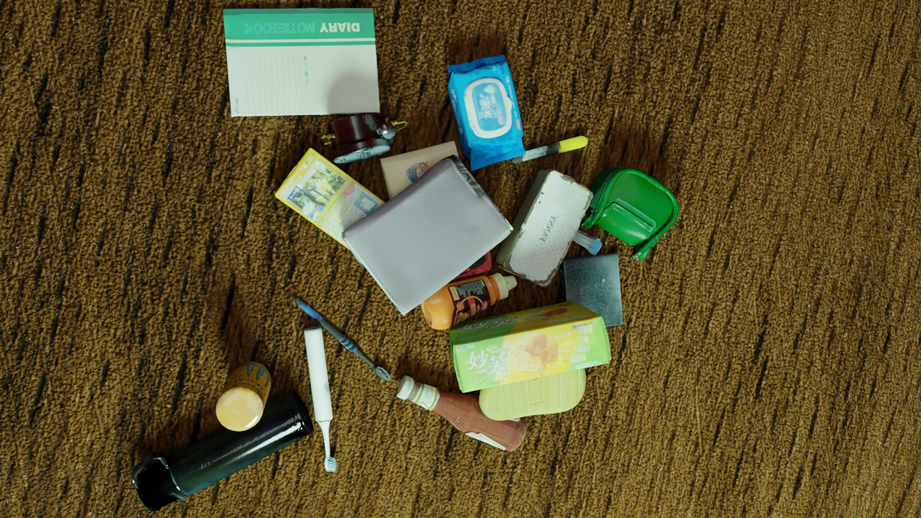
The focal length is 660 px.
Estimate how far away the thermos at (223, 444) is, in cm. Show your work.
Opposite edges: (136, 490), (308, 412)
Real size across the line of sight ≈ 26.8 cm
Apparent size = √((308 - 136)² + (490 - 412)²) = 189 px
Distance = focal length × real size / apparent size = 660 × 26.8 / 189 = 93.6 cm
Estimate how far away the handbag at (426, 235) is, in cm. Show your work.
Opposite edges: (370, 275), (484, 190)
Real size across the line of sight ≈ 20.2 cm
Apparent size = √((484 - 370)² + (275 - 190)²) = 142 px
Distance = focal length × real size / apparent size = 660 × 20.2 / 142 = 93.9 cm
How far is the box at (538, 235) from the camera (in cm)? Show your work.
Opposite edges: (569, 176), (519, 277)
Real size across the line of sight ≈ 17.1 cm
Apparent size = √((569 - 519)² + (277 - 176)²) = 113 px
Distance = focal length × real size / apparent size = 660 × 17.1 / 113 = 99.9 cm
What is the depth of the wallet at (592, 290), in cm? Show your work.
Opposite edges: (609, 253), (609, 327)
Real size across the line of sight ≈ 11.9 cm
Apparent size = 327 - 253 = 74 px
Distance = focal length × real size / apparent size = 660 × 11.9 / 74 = 106.1 cm
